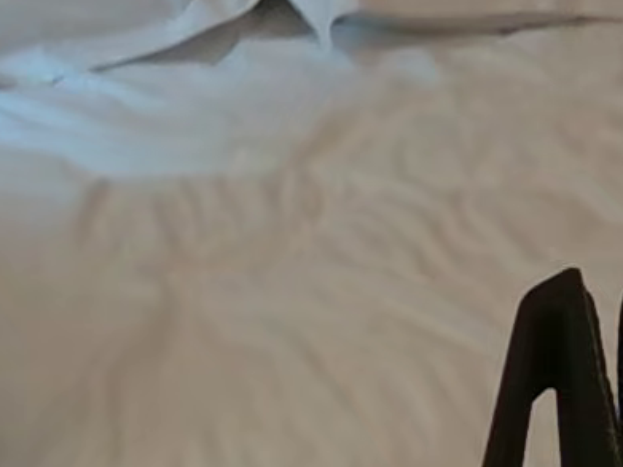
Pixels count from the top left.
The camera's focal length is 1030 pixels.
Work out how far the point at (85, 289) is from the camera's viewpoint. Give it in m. 0.681 meters
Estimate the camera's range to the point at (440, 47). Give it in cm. 101.9 centimeters
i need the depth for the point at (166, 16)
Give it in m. 1.046 meters
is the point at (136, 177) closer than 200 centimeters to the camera yep
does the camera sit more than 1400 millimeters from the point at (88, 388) nope
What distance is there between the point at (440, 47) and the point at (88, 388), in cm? 57.1 centimeters
